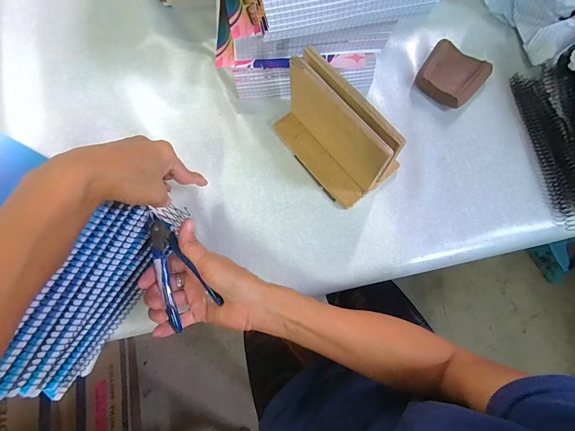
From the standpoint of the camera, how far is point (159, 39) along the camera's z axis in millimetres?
484

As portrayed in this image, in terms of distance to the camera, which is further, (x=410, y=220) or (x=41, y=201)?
(x=410, y=220)

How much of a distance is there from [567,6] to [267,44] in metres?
0.442

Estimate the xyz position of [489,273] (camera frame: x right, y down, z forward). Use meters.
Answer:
(0.815, 0.234, 1.176)

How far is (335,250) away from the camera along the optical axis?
1.273 ft

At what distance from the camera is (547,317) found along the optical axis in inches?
44.96

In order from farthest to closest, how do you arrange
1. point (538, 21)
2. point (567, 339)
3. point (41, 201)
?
point (567, 339), point (538, 21), point (41, 201)

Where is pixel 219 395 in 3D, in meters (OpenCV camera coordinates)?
(-0.243, 0.647, 1.125)

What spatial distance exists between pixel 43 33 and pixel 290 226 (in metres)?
0.482

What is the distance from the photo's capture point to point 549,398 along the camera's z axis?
212 mm

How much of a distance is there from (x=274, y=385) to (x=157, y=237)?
1.204 ft

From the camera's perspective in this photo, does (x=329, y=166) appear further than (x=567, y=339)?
No

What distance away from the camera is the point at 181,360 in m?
1.150

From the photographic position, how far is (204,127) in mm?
443

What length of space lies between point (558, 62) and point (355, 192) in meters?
0.345

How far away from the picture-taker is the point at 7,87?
465mm

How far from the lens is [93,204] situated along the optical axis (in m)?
0.237

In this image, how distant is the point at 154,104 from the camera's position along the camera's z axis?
0.457m

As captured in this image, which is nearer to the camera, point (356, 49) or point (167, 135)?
point (356, 49)

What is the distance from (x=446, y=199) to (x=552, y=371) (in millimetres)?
1226

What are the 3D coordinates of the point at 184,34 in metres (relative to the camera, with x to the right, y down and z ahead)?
(-0.159, -0.281, 0.483)

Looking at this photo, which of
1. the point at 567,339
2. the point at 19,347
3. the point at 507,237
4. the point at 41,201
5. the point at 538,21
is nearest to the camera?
the point at 41,201

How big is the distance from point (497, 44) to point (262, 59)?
386mm
